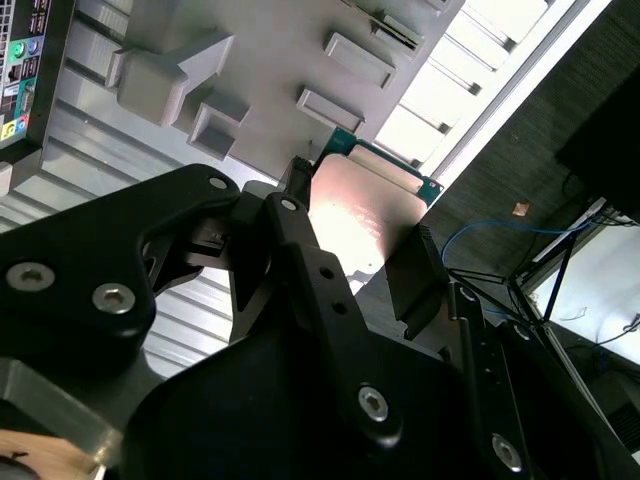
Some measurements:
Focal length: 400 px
**Question:** what is distance of the fixture seen at (249, 70) to the camera
Answer in millimeters.
**Answer:** 321mm, roughly.

**Question:** Which would the camera see as farther away: point (376, 392) or point (475, 251)?
**Answer:** Point (475, 251), by depth.

**Question:** Point (317, 220) nearer to the lens than point (56, 114)? Yes or no?
**Answer:** yes

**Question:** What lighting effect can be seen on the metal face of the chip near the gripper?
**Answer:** A bright glare reflects off its shiny surface.

**Question:** What's the distance to the cpu seen at (365, 215) from the camera position in millimeters?
**Answer:** The depth is 148mm.

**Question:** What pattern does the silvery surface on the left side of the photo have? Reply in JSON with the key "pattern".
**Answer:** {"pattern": "parallel ridges"}

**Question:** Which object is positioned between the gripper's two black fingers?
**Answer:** A metal-topped chip with a green edge is between the fingers.

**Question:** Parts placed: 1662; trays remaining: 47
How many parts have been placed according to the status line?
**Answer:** The status line says 1662 parts have been placed.

